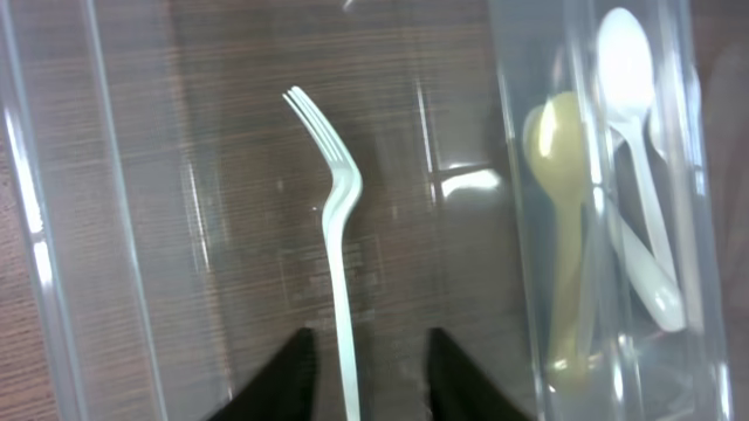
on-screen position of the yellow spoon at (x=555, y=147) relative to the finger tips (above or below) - Above
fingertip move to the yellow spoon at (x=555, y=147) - Right 0.092 meters, then up 0.017 meters, then forward 0.116 meters
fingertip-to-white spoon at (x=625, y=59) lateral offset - Right 0.128 meters
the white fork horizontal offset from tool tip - Left 0.015 meters
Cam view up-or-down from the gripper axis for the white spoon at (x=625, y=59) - Up
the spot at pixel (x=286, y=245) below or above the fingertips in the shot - Above
